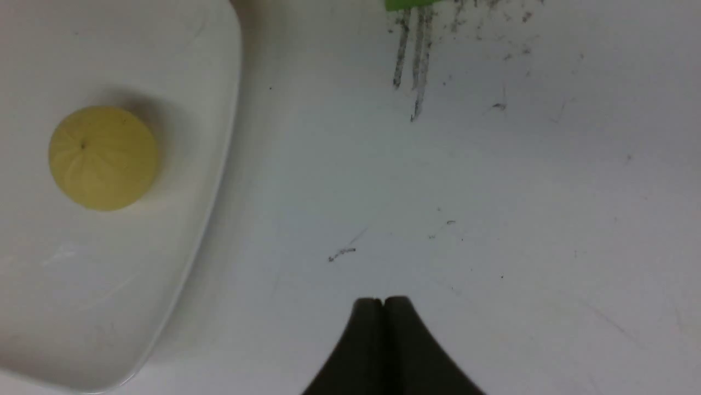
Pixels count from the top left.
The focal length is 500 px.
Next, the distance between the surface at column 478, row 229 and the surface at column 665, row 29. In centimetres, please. 15.4 centimetres
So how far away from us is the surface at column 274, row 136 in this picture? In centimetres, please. 29.6 centimetres
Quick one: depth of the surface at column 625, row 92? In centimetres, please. 27.9 centimetres
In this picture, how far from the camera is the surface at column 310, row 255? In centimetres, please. 28.7 centimetres
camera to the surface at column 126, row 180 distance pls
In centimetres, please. 24.9 centimetres
